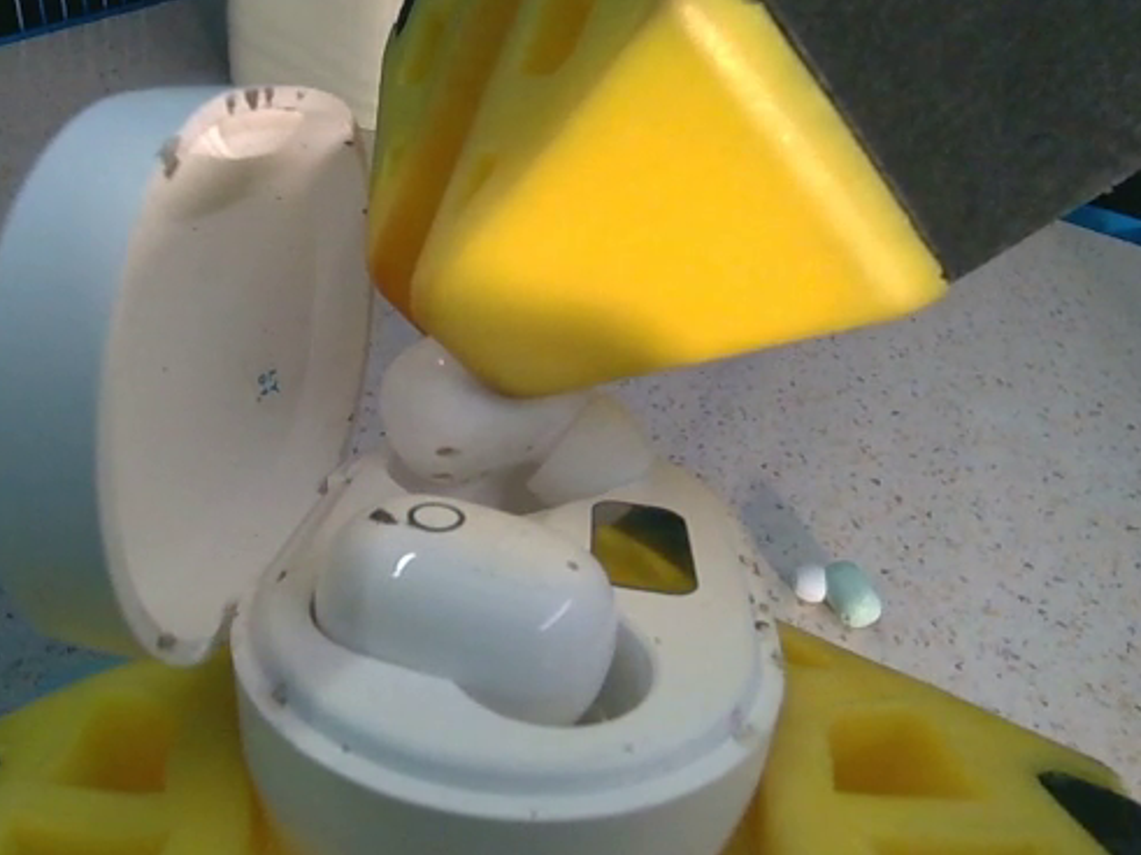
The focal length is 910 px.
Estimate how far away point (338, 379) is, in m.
0.090
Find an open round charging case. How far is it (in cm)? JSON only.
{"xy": [524, 784], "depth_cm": 4.9}
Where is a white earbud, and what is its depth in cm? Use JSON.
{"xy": [465, 614], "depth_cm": 5.6}
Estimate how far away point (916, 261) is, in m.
0.068
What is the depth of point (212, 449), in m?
0.062
